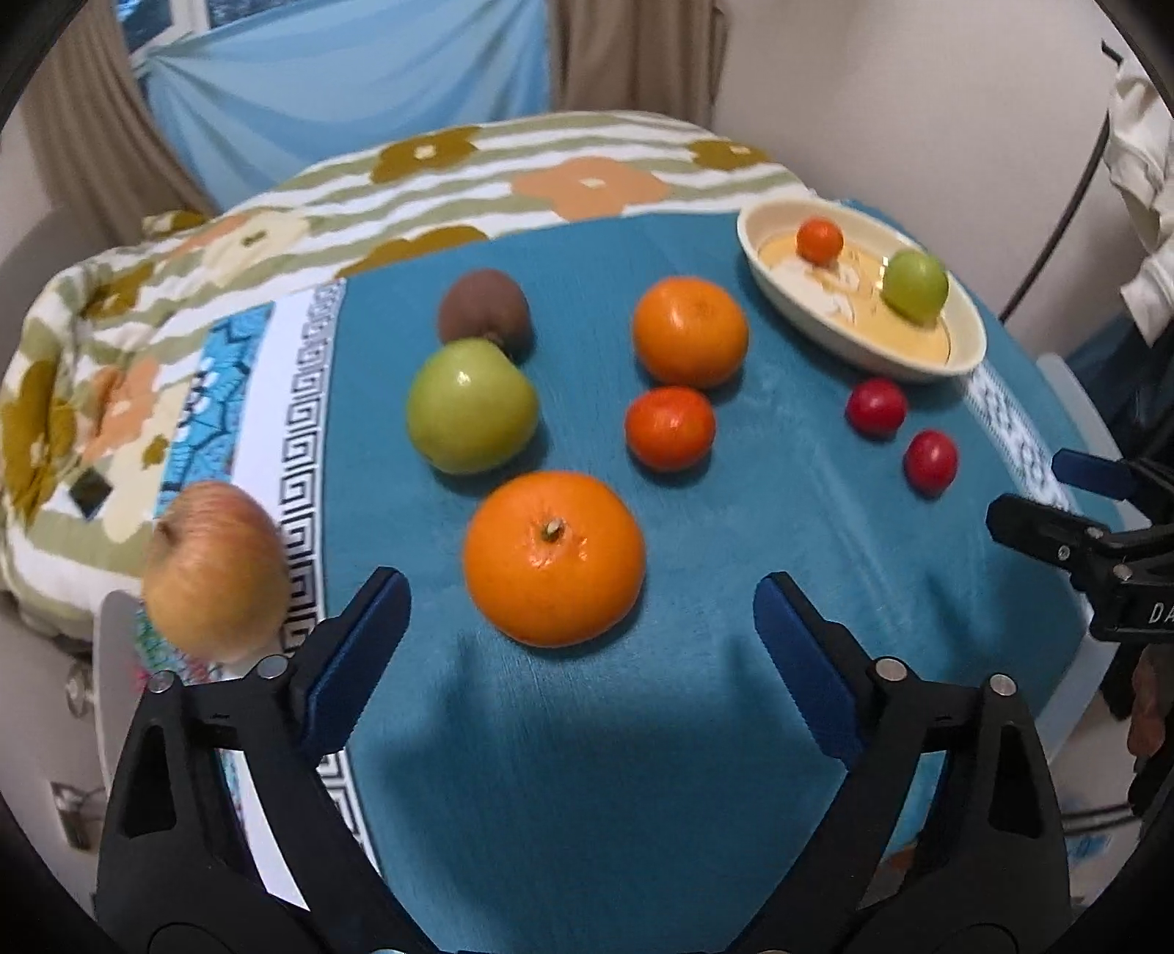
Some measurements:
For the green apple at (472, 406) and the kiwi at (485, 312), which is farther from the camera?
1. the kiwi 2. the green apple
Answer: 1
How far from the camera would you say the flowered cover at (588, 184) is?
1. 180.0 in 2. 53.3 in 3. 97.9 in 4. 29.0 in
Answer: 4
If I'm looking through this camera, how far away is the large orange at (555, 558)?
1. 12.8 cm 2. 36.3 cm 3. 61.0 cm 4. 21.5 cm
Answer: 1
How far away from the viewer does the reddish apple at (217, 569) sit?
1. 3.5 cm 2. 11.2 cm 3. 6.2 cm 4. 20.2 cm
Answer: 2
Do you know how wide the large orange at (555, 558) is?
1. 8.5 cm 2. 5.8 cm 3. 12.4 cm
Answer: 2
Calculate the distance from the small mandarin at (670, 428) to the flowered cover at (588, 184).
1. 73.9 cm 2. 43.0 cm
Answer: 1
